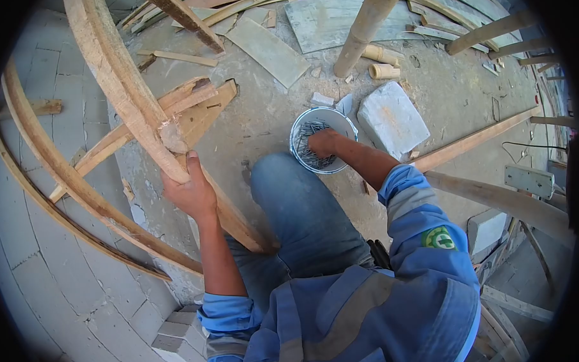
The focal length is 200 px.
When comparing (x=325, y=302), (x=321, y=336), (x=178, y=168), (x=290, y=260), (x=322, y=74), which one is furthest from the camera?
(x=322, y=74)

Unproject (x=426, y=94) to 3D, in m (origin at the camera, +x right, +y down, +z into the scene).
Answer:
(0.606, -0.381, 0.641)

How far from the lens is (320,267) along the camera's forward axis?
1.395ft

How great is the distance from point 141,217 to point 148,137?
797 millimetres

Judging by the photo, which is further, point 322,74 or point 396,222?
point 322,74

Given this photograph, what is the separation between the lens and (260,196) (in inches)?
20.39

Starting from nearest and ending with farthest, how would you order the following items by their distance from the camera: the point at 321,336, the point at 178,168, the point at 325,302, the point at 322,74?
1. the point at 321,336
2. the point at 325,302
3. the point at 178,168
4. the point at 322,74

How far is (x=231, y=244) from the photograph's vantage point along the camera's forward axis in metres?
0.597

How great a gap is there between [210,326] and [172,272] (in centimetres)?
79.7

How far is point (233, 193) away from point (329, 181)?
372 millimetres

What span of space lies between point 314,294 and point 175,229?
740 millimetres

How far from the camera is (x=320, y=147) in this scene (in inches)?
20.53

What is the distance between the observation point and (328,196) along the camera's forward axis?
49.4 cm

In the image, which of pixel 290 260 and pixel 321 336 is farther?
pixel 290 260

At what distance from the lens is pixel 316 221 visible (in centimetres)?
44.8

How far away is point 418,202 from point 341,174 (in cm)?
47.1

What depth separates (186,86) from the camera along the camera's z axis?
0.250 meters

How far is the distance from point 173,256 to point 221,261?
1.355 ft

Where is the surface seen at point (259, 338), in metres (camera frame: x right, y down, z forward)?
(-0.046, 0.253, 0.237)

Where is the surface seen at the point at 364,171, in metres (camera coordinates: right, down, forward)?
(0.163, -0.020, 0.403)

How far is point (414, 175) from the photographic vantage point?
0.287 m

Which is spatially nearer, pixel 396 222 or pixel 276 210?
pixel 396 222

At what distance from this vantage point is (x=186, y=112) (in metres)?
0.260
